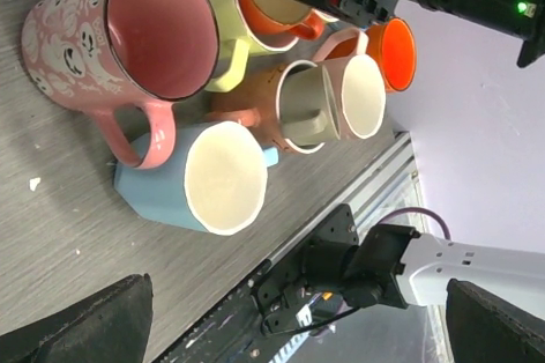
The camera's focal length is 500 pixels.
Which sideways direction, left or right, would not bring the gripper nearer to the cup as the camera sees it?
Left.
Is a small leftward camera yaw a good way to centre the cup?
No.
